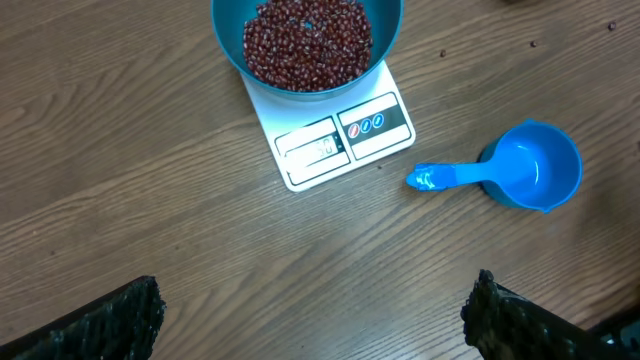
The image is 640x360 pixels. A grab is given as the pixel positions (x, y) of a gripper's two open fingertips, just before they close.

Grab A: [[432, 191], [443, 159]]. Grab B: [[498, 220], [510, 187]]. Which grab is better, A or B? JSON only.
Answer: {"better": "B", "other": "finger_hits_object"}

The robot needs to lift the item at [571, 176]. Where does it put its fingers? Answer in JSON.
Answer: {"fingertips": [[499, 222], [503, 178]]}

